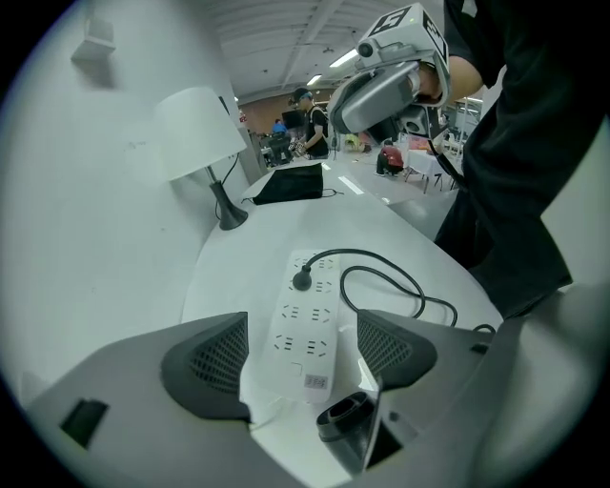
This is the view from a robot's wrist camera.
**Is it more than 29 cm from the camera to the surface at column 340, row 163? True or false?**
true

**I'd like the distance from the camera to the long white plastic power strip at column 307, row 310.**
19.3 cm

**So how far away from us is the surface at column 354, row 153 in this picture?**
323.7 cm

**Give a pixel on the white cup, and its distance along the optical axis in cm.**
not in this picture

